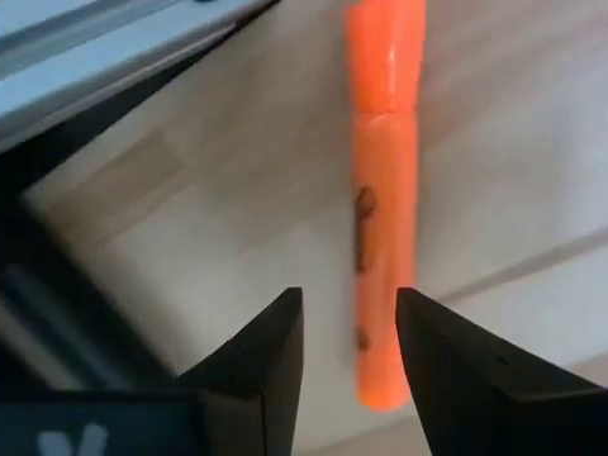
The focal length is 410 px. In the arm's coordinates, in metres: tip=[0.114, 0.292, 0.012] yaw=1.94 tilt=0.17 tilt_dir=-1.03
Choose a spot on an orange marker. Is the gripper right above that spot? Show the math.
Orange marker: at (383, 20)
Spot straight below the gripper: (353, 280)
Error right in the picture ≈ 0.004 m
Error up in the picture ≈ 0.067 m
Picture right, in the arm's axes = (cos(yaw), sin(yaw)) = (cos(1.94), sin(1.94)) = (-0.361, 0.933)
Picture up, in the arm's axes = (-sin(yaw), cos(yaw)) = (-0.933, -0.361)
Move = error right × picture right + error up × picture up = 0.004 × (-0.361, 0.933) + 0.067 × (-0.933, -0.361) = (-0.064, -0.020) m
New position = tip + move = (0.114, 0.292) + (-0.064, -0.020) = (0.050, 0.272) m
Length of the move = √((-0.064)² + (-0.020)²) = 0.067 m
Lined up (within 0.02 m)? 0.067 ≥ 0.02, so no
